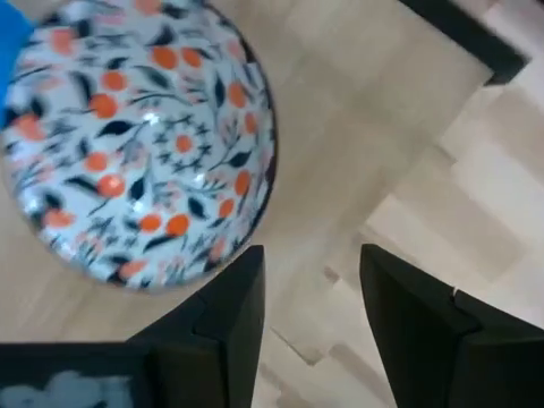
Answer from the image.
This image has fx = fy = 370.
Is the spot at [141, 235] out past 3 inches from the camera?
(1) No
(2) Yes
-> 2
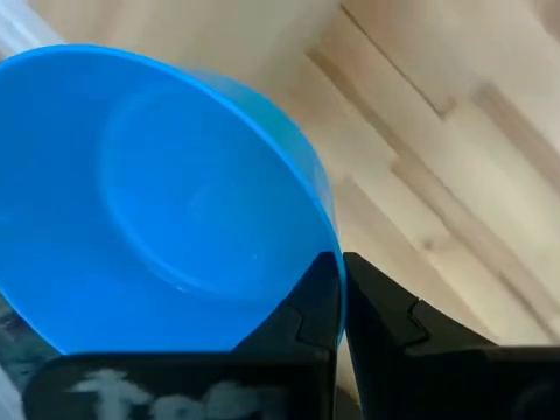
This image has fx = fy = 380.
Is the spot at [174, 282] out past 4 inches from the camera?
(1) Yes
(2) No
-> 1
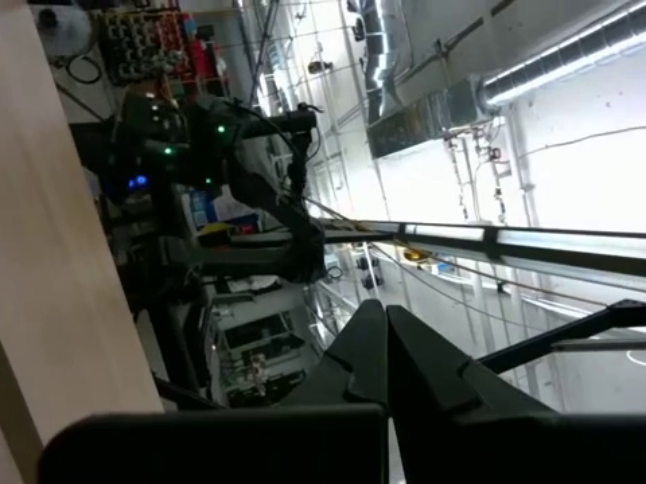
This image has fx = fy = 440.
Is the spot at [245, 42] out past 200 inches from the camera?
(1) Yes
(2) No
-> 2
